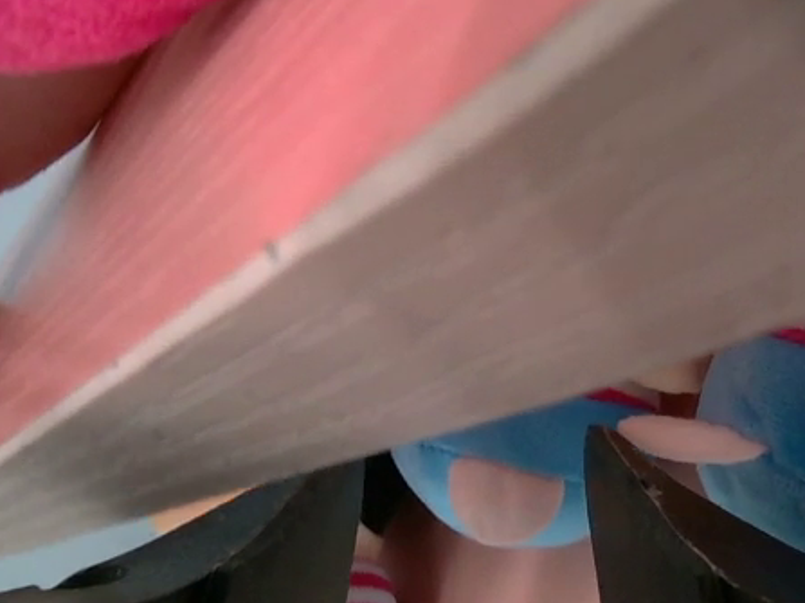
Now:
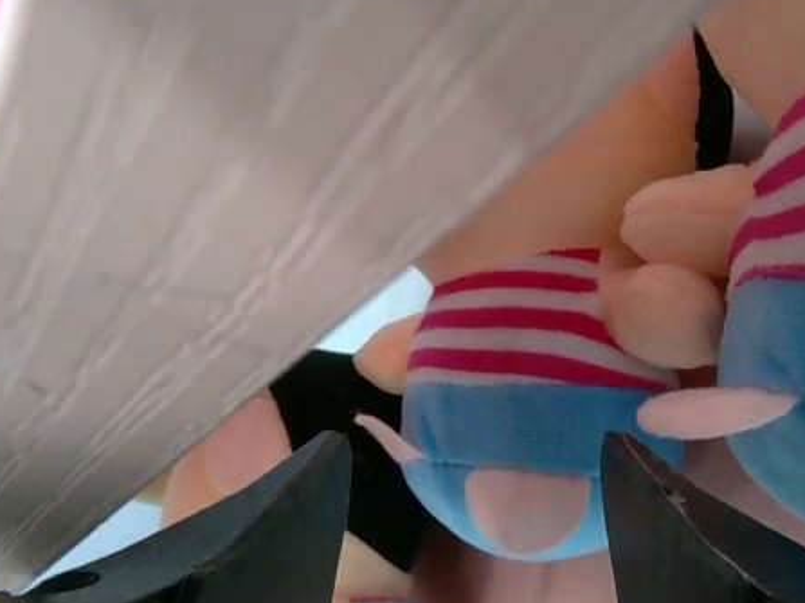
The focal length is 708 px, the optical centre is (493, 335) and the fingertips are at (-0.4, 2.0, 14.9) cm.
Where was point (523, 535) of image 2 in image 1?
[495, 524]
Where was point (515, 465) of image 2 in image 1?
[498, 460]
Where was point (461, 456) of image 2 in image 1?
[449, 443]
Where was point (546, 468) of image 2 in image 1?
[526, 467]
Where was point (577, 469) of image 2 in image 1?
[554, 472]
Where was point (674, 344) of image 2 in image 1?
[663, 369]
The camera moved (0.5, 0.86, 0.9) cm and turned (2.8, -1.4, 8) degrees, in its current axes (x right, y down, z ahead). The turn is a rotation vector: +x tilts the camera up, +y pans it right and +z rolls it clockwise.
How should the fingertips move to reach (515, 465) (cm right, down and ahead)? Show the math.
Same point in image 1: (498, 460)
Lens distortion: small
With the camera's turn undone = (498, 460) rotated by (-2.8, 1.4, -8) degrees = (535, 493)
Parallax in y = 493 - 465 = 28 px
Pixels from centre = 493 - 335 = 158 px
Depth = (focal length × move down - pixels from centre × move ahead) / parallax = (708 × 0.86 - 158 × 0.9) / 28 = (608.88 - 142.2) / 28 = 466.68 / 28 = 16.7 cm
Right of the camera = (x - centre x) × depth / focal length = (515 - 493) × 16.7 / 708 = 0.5 cm
Down from the camera = (y - centre y) × depth / focal length = (465 - 335) × 16.7 / 708 = 3.1 cm
Offset = (right, down, depth) - fingertips = (0.5, 3.1, 16.7) - (-0.4, 2.0, 14.9) = (0.9, 1.1, 1.8) cm
Between the fingers? no
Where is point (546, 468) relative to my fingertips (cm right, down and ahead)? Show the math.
Same point in image 1: (526, 467)
Lens distortion: small
With the camera's turn undone = (526, 467) rotated by (-2.8, 1.4, -8) degrees = (564, 496)
Parallax in y = 496 - 468 = 28 px
Pixels from centre = 496 - 335 = 161 px
Depth = (focal length × move down - pixels from centre × move ahead) / parallax = (708 × 0.86 - 161 × 0.9) / 28 = (608.88 - 144.9) / 28 = 463.98 / 28 = 16.6 cm
Right of the camera = (x - centre x) × depth / focal length = (546 - 493) × 16.6 / 708 = 1.2 cm
Down from the camera = (y - centre y) × depth / focal length = (468 - 335) × 16.6 / 708 = 3.1 cm
Offset = (right, down, depth) - fingertips = (1.2, 3.1, 16.6) - (-0.4, 2.0, 14.9) = (1.6, 1.1, 1.7) cm
Between the fingers? no
